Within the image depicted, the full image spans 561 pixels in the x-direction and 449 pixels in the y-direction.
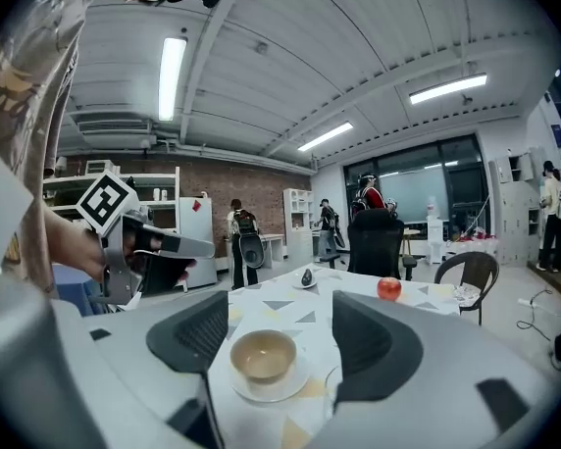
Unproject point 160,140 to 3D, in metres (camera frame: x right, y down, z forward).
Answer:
(-2.099, -1.463, 1.951)

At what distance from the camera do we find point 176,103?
61.37 inches

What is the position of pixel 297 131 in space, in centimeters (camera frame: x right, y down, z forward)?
(33.6, -177.9, 256.6)

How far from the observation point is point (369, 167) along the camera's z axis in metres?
3.604

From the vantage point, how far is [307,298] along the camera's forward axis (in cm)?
49.3

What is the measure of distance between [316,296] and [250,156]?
3189 millimetres

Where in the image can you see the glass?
[331, 384]

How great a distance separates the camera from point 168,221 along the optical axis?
233.4 centimetres

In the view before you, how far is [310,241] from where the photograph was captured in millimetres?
3771

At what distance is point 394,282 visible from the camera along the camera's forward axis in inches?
14.86

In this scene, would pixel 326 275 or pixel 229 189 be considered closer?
pixel 326 275

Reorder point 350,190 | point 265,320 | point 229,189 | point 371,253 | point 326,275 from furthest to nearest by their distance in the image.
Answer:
point 350,190 > point 229,189 > point 371,253 > point 326,275 > point 265,320

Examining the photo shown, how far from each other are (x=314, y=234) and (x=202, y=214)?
274.8cm

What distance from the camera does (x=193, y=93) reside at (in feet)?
4.304

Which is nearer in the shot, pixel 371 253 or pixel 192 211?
pixel 371 253

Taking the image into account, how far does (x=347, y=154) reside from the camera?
364.5 cm

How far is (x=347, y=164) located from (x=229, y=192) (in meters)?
3.396

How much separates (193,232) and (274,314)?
89.34 inches
